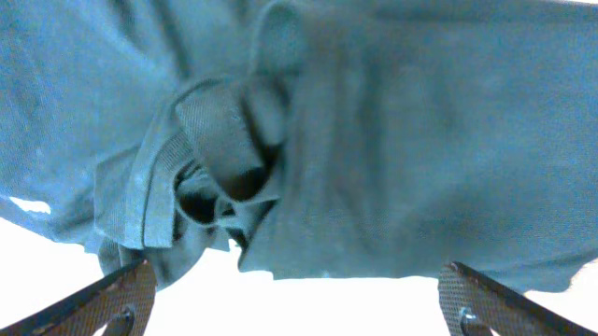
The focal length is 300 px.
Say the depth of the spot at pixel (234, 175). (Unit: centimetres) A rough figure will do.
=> The camera is 12 cm from the spot at pixel (234, 175).
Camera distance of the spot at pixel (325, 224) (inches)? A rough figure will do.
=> Estimated at 6 in.
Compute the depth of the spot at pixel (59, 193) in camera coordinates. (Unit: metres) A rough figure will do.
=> The depth is 0.18 m.
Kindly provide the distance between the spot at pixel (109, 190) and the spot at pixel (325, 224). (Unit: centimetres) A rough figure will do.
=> Just about 12 cm.
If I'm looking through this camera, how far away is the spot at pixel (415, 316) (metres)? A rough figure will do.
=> Estimated at 0.22 m.
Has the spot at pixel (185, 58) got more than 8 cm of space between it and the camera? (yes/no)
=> yes
